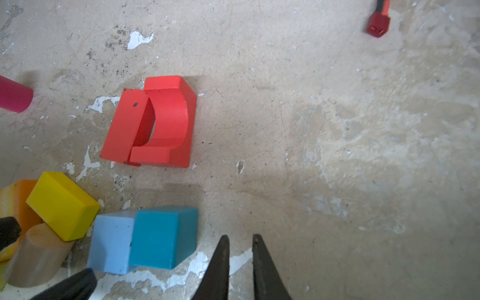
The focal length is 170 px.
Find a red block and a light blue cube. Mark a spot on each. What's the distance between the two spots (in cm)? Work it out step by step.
Red block: pixel (165, 102), depth: about 13.2 cm
Light blue cube: pixel (109, 254), depth: about 10.3 cm
Gap in the image plane: about 9.7 cm
Depth gap = 13.2 - 10.3 = 2.9 cm
Distance = sqrt(gap in the image plane^2 + depth gap^2) = sqrt(9.7^2 + 2.9^2) = 10.1 cm
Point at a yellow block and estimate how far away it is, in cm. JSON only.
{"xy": [60, 202], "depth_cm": 13.7}
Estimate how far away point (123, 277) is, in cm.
13.0
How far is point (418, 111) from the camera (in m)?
0.115
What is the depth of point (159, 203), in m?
0.136
